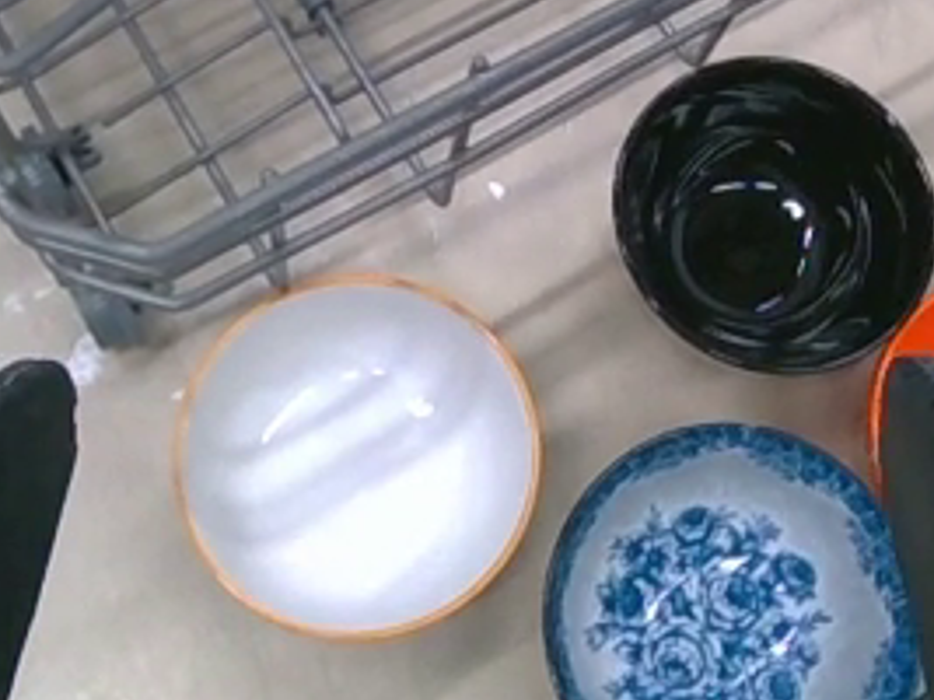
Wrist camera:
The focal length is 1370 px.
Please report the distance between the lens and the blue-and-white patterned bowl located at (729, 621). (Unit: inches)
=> The camera is 18.0 in from the blue-and-white patterned bowl located at (729, 621).
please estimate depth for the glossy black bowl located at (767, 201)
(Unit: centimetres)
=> 50.3 cm from the camera.
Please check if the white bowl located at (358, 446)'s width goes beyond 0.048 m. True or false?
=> True.
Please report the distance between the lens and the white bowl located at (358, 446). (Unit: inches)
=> The camera is 18.0 in from the white bowl located at (358, 446).
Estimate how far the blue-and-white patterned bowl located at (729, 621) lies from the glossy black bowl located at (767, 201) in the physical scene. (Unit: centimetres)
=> About 14.9 cm apart.
